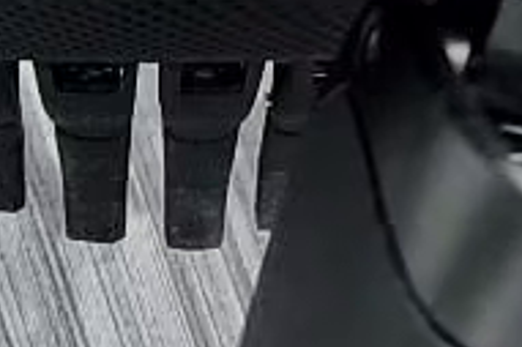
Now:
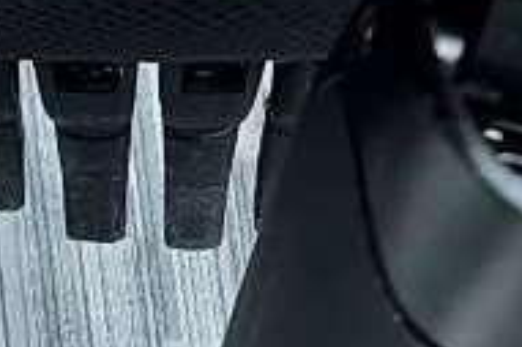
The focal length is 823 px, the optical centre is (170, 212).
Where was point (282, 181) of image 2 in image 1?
on the gripper
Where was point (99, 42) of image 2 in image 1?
on the gripper
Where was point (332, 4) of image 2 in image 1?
on the gripper
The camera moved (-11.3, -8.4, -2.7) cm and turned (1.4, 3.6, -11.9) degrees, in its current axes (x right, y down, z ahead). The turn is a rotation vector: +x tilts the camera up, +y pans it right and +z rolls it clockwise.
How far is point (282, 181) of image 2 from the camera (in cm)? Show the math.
In image 1: it moves with the camera, so can't triangulate
Depth by eye ≈ 6.7 cm
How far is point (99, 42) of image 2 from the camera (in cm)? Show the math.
In image 1: it moves with the camera, so can't triangulate
Depth by eye ≈ 9.5 cm
